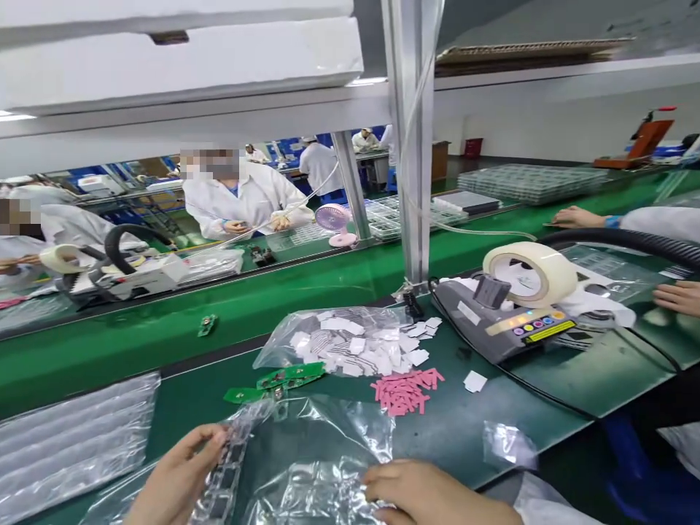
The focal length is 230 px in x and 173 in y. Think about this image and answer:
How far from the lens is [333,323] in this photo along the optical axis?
48.5 centimetres

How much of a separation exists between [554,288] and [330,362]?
0.385m

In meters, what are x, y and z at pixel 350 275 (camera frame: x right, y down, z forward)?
(0.003, 0.065, 0.904)

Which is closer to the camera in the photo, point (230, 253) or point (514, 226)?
point (230, 253)

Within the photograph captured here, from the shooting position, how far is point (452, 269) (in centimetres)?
155.7

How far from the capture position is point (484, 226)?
1.149m

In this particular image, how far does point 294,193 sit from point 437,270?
114.8cm

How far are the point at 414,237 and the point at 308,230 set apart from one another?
0.744m

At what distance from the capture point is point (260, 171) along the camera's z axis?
3.494 ft

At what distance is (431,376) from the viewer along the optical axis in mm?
373

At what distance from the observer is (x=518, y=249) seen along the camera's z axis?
295mm

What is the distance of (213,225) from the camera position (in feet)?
3.741

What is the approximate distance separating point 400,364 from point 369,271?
0.532 m

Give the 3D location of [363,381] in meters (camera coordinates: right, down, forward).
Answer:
(0.024, 0.271, 0.391)

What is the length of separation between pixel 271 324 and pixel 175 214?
491.5cm

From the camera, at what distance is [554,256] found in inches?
10.71

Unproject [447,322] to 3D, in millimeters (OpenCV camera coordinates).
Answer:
(201, 165, 456)

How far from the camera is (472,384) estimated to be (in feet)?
1.150

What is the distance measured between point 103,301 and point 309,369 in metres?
0.790
